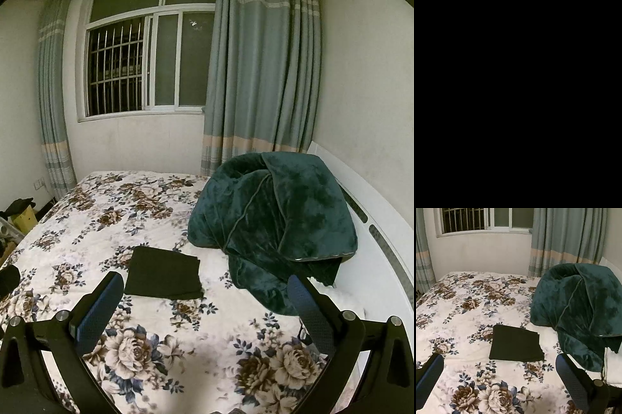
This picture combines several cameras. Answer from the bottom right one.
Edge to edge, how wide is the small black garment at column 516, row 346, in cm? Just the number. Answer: 24
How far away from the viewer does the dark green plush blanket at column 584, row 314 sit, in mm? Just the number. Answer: 636
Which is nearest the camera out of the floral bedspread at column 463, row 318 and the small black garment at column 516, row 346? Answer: small black garment
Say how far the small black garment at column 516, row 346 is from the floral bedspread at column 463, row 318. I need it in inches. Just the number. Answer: 14
